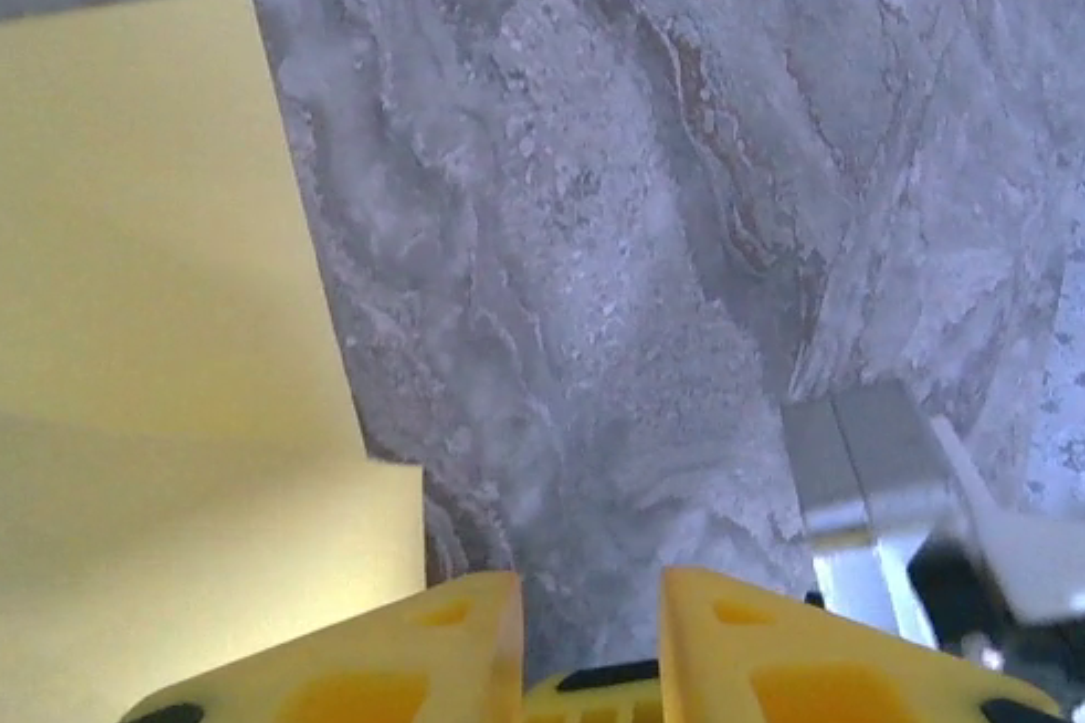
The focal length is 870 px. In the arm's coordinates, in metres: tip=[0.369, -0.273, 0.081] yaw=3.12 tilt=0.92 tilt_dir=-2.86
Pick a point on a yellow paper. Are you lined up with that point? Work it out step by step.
Yellow paper: pixel (118, 487)
Spot straight below the gripper: (256, 464)
Gap right in the image ≈ -0.021 m
Gap up in the image ≈ 0.004 m
Image right, in the arm's axes = (cos(yaw), sin(yaw)) = (cos(3.12), sin(3.12)) = (-1.000, 0.022)
Image up, in the arm's axes = (-sin(yaw), cos(yaw)) = (-0.022, -1.000)
Move = gap right · image right + gap up · image up = -0.021 · (-1.000, 0.022) + 0.004 · (-0.022, -1.000) = (0.021, -0.004) m
New position = tip + move = (0.369, -0.273) + (0.021, -0.004) = (0.390, -0.277) m
Length of the move = √(0.021² + (-0.004)²) = 0.021 m
Lined up (within 0.02 m)? 0.021 ≥ 0.02, so no
